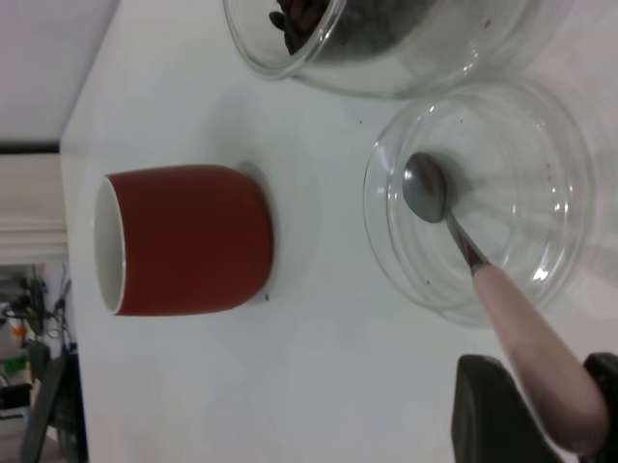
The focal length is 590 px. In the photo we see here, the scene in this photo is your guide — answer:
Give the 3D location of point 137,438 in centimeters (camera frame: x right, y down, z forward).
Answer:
(-18.1, 22.0, 64.6)

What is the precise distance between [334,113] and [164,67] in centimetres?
25.9

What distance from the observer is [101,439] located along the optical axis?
0.810m

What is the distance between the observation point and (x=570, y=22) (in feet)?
0.590

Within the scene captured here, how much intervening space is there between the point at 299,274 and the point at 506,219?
5.68 inches

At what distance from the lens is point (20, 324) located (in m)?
2.250

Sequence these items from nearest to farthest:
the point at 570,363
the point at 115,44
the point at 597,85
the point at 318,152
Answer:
the point at 570,363, the point at 597,85, the point at 318,152, the point at 115,44

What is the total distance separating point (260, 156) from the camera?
358 millimetres

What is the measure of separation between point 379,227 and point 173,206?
11.9 centimetres

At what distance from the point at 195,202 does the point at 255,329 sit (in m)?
0.100

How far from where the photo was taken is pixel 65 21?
2.079 ft

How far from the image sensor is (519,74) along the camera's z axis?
197 mm

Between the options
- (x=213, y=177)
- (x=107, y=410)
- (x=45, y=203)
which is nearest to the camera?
(x=213, y=177)

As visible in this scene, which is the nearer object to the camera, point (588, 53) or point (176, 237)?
point (588, 53)

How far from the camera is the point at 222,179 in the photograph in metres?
0.347

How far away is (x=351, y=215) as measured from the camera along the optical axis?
0.282 m

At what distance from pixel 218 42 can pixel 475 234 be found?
0.256 meters

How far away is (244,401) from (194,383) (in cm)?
9.6

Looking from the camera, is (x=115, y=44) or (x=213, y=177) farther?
(x=115, y=44)

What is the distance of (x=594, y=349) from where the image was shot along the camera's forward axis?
180 mm

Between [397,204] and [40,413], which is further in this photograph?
[40,413]

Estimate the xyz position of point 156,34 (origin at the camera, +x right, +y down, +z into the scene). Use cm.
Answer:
(-12.6, -17.5, 50.8)

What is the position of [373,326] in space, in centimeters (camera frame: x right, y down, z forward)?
(3.2, 4.2, 27.3)
